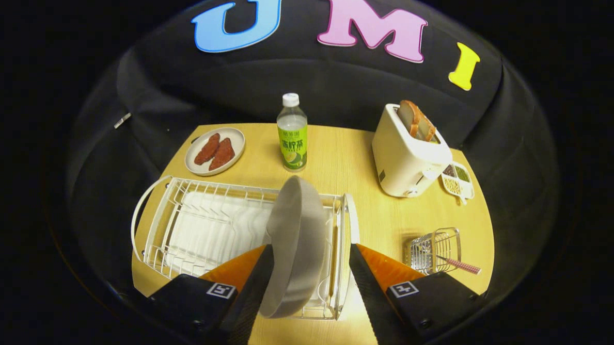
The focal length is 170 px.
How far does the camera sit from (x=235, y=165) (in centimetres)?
43.8

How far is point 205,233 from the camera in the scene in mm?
295

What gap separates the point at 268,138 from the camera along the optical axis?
51.4cm

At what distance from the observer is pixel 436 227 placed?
0.31 metres

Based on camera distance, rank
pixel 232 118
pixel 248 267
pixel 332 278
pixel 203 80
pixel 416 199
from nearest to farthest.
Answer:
pixel 248 267, pixel 332 278, pixel 416 199, pixel 203 80, pixel 232 118

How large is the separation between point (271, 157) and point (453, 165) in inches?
23.64

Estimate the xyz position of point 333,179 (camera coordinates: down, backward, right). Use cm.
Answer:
(1.9, -41.2, 6.5)

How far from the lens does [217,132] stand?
1.688 feet

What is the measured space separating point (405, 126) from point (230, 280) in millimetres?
401

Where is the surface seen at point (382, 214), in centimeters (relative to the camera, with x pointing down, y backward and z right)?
(10.6, -34.3, 17.1)

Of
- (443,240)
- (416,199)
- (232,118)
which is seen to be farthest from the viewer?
(232,118)

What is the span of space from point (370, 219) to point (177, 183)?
50.0cm

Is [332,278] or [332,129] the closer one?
[332,278]

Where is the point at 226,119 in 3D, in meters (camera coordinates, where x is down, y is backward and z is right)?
(-0.252, -0.606, -0.327)

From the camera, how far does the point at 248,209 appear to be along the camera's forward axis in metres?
0.33

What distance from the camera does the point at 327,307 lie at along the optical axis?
21.0cm

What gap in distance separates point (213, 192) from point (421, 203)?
0.52 meters

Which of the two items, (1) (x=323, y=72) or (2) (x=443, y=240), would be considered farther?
(1) (x=323, y=72)

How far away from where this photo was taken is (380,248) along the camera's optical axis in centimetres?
28.9

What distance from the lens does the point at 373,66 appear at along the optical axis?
394 mm

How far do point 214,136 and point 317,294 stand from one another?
572mm

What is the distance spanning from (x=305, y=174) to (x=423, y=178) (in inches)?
10.91

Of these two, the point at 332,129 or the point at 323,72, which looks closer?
the point at 323,72
